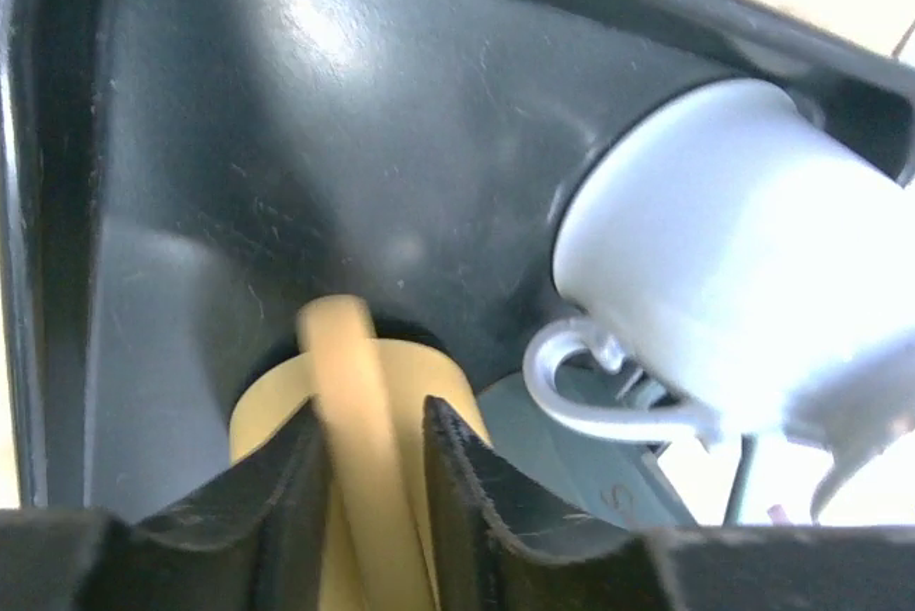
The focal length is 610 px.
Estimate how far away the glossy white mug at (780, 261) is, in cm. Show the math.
True size ≈ 8.3 cm
Edge pixels: (712, 447), (827, 135)
Apparent size = √((827 − 712)² + (447 − 135)²) = 333 px
Depth = focal length × true size / apparent size = 610 × 8.3 / 333 = 15.2 cm
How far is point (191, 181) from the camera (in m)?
0.133
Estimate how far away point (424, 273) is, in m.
0.177
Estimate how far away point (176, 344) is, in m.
0.164
